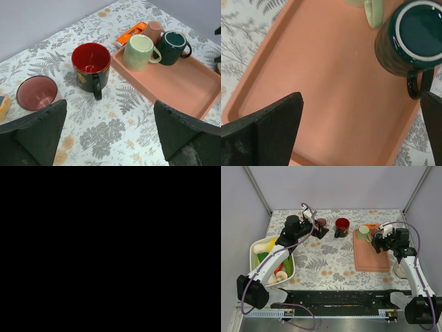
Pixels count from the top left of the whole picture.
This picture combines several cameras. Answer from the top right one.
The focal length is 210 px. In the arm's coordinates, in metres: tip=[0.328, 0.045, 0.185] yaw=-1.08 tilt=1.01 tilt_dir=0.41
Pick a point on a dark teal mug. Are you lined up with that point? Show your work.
Dark teal mug: at (416, 37)
Going straight down, the gripper lands at: (348, 97)
Error right in the picture ≈ 0.070 m
Error up in the picture ≈ 0.065 m
Picture right, in the arm's axes = (cos(yaw), sin(yaw)) = (cos(-1.08), sin(-1.08)) = (0.471, -0.882)
Picture up, in the arm's axes = (-sin(yaw), cos(yaw)) = (0.882, 0.471)
Move = error right × picture right + error up × picture up = 0.070 × (0.471, -0.882) + 0.065 × (0.882, 0.471) = (0.090, -0.031) m
New position = tip + move = (0.328, 0.045) + (0.090, -0.031) = (0.418, 0.014) m
Length of the move = √(0.090² + (-0.031)²) = 0.095 m
Lined up (within 0.02 m)? 0.095 ≥ 0.02, so no
